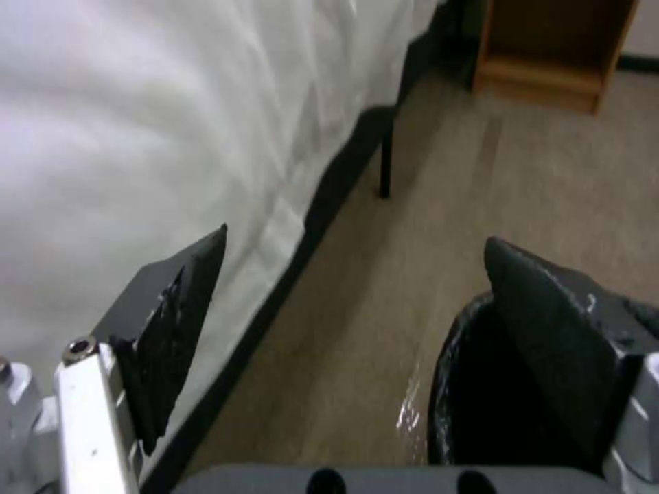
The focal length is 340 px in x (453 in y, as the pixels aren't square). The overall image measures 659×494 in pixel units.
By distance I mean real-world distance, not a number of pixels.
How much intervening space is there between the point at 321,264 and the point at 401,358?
23.3cm

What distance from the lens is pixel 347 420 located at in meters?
0.516

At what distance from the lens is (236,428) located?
515 mm

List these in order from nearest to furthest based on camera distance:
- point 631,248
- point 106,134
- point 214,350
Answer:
point 106,134 → point 214,350 → point 631,248

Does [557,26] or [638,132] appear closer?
[638,132]

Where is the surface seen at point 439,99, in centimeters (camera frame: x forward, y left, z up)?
(117.3, -38.9, 37.7)

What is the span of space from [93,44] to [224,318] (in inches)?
5.27

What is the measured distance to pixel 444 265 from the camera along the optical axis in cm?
70.3

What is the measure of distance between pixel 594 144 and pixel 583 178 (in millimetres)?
163

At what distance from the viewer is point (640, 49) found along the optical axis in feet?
4.080

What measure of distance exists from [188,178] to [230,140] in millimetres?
33

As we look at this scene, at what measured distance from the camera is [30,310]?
104 mm

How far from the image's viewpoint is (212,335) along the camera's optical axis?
0.686 feet

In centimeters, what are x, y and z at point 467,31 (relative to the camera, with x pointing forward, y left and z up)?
(144.8, -60.1, 69.0)

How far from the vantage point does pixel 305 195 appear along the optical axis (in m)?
0.297

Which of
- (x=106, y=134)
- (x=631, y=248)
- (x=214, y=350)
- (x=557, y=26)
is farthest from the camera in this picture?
(x=557, y=26)

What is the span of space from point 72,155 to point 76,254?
2.5 centimetres

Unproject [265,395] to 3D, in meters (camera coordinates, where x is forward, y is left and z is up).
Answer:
(0.546, 0.104, -0.187)

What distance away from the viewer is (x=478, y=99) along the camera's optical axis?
1168 mm

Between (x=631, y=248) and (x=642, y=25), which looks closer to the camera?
(x=631, y=248)

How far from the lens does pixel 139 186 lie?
5.24 inches

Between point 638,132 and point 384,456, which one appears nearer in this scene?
point 384,456

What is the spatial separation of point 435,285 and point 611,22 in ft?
3.295
